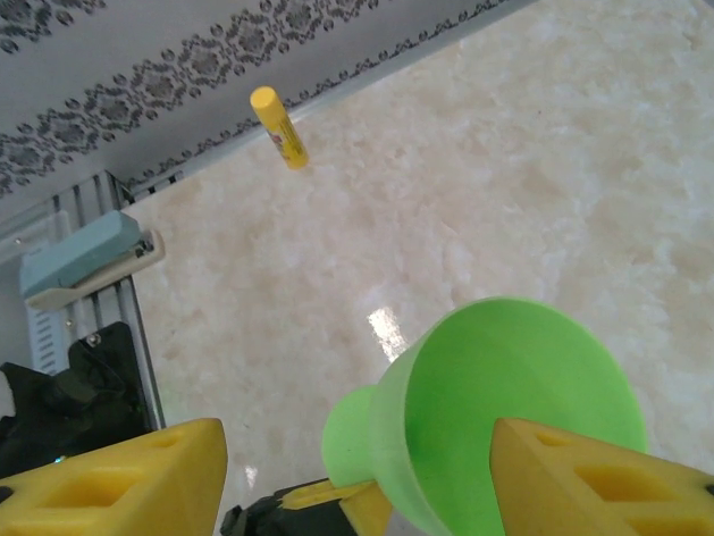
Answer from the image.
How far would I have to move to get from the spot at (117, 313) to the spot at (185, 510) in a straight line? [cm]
47.9
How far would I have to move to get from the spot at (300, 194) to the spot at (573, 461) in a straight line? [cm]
45.4
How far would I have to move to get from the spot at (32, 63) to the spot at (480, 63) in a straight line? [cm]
47.2
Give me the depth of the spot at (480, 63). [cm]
51.8
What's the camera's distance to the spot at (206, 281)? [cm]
48.2
